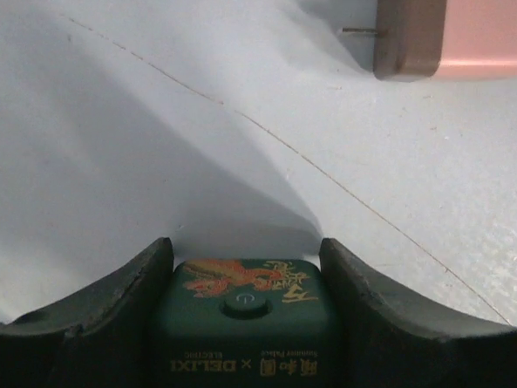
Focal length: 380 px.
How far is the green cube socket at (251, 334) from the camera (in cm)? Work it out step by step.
True size ≈ 5.1 cm
Edges: (147, 333), (343, 335)
Size in pixels = √((343 − 147)² + (335 − 333)²) = 196 px
Depth = focal length × true size ÷ size in pixels = 380 × 5.1 ÷ 196 = 9.9 cm
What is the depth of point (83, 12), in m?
0.134
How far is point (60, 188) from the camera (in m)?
0.147
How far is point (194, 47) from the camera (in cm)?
13.6
